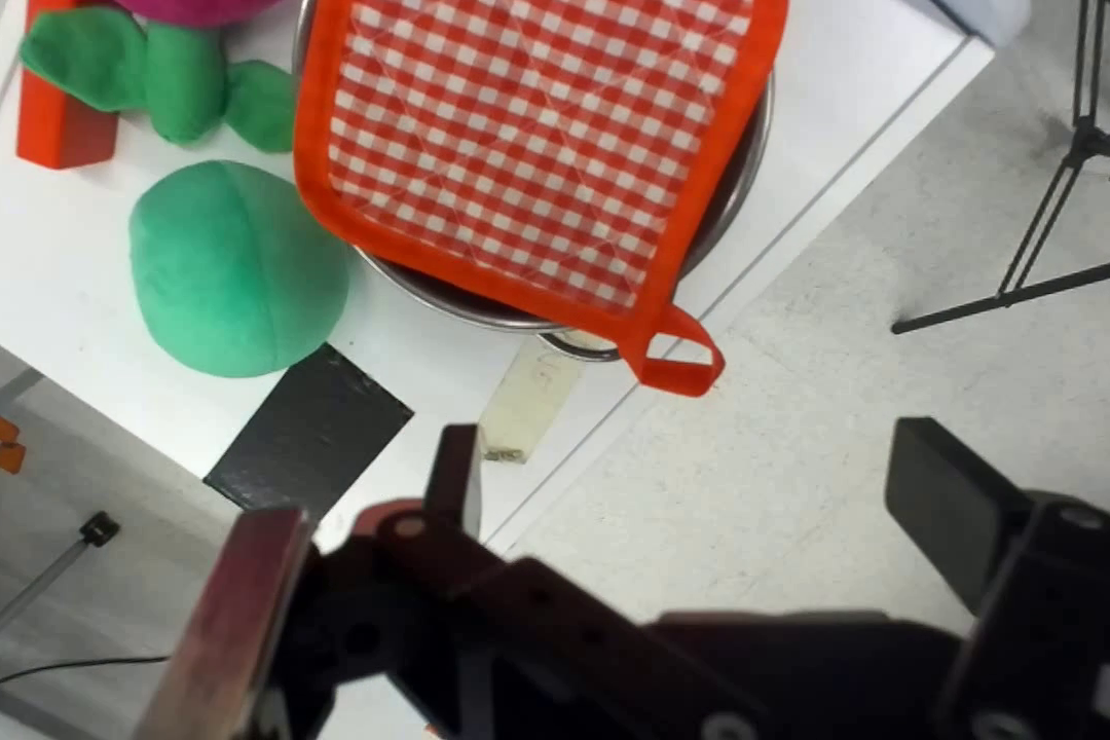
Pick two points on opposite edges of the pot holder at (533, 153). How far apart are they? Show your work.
True size ≈ 11.4 cm
Edges: (297, 119), (728, 196)
Apparent size = √((728 − 297)² + (196 − 119)²) = 438 px
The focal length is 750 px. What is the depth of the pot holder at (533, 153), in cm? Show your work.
Distance from the camera = focal length × true size ÷ apparent size = 750 × 11.4 ÷ 438 = 19.5 cm
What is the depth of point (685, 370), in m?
0.213
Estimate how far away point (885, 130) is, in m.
0.238
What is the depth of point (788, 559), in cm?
137.6
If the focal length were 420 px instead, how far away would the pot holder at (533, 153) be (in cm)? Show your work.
Distance from the camera = focal length × true size ÷ apparent size = 420 × 11.4 ÷ 438 = 10.9 cm
